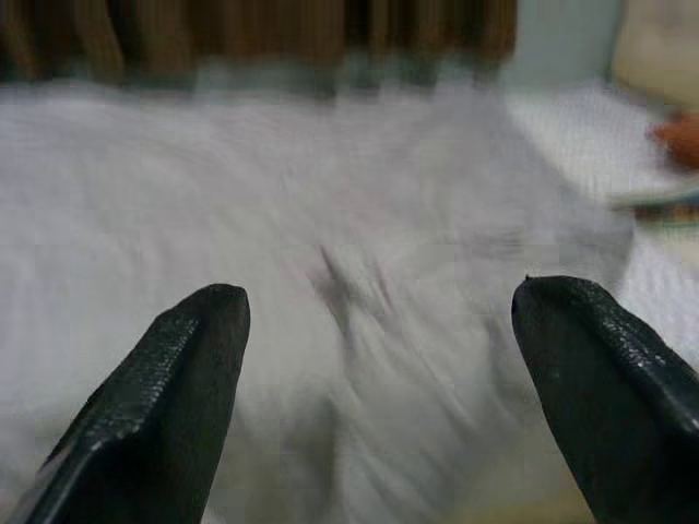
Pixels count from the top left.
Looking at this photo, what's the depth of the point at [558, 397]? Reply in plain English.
The distance between the lens and the point at [558, 397] is 83 mm.
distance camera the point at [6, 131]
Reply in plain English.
The point at [6, 131] appears at a camera distance of 904 mm.
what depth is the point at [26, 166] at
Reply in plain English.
The picture puts the point at [26, 166] at a depth of 804 mm.
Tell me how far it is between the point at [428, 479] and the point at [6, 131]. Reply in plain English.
As the crow flies, the point at [428, 479] to the point at [6, 131] is 1045 mm.
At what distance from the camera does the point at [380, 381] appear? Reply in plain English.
The point at [380, 381] lies at roughly 366 mm from the camera.
